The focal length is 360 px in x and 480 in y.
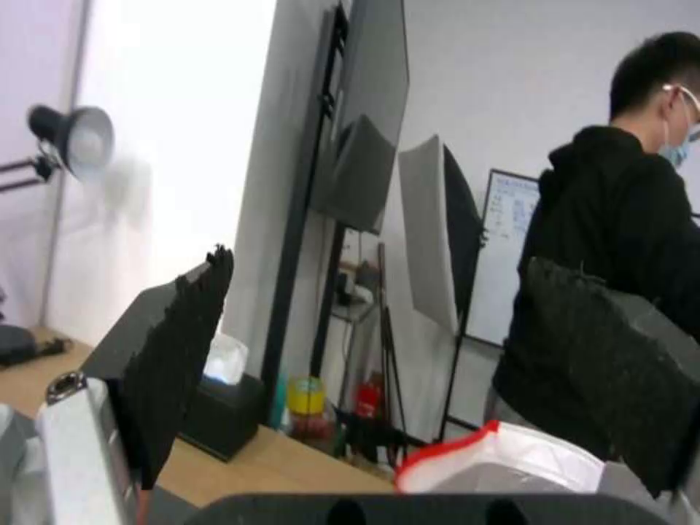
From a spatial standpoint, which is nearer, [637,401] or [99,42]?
[637,401]

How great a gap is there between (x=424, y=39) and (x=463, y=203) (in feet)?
5.867

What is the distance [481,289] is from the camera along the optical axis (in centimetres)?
280.9

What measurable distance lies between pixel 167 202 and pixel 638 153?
1157mm

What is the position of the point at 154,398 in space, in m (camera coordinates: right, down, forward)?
(-0.044, 0.023, 0.080)

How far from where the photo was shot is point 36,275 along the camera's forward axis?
0.930m

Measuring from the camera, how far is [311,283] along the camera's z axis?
1.330m

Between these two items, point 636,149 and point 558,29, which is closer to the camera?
point 636,149

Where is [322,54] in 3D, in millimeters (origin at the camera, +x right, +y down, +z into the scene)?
(-72, -407, 922)

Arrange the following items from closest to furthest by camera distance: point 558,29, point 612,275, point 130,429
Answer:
point 130,429, point 612,275, point 558,29

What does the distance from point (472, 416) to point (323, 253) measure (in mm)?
2165

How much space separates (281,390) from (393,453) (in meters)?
1.505

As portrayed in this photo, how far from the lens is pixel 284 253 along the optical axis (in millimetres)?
944

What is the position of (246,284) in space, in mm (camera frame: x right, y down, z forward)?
(-275, 45, 944)

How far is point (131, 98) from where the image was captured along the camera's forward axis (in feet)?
3.010

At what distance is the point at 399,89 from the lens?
4.822ft

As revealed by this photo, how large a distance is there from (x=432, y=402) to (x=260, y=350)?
7.506ft

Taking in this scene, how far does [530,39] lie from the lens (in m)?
2.828

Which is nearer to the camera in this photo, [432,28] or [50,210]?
[50,210]

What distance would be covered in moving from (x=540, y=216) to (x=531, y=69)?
7.578 ft

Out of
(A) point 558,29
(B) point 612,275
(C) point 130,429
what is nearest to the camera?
(C) point 130,429

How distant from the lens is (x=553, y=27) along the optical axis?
9.155 feet

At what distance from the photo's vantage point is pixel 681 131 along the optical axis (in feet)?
2.907
